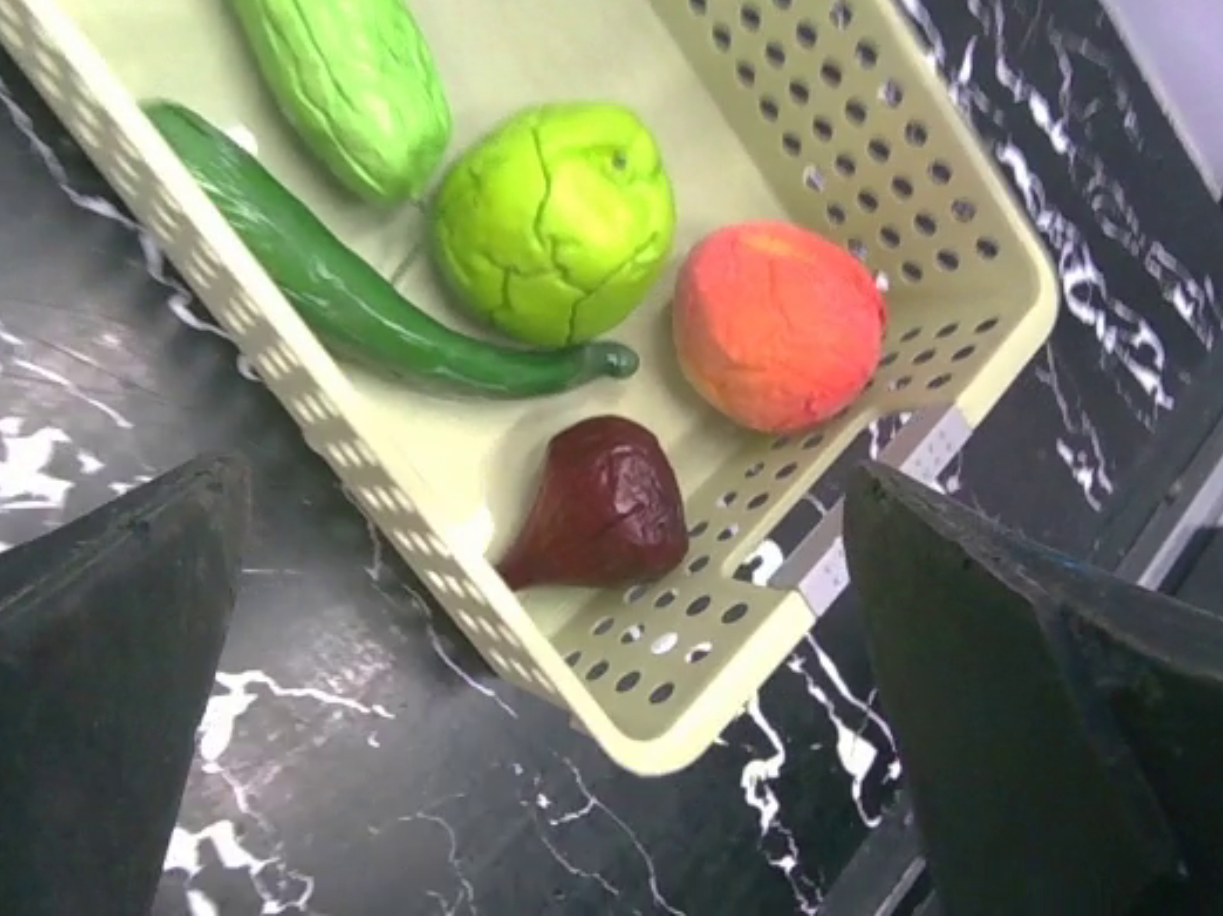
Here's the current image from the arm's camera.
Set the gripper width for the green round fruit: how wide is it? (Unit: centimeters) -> around 6.6 cm
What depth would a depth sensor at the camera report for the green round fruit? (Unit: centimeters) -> around 26.3 cm
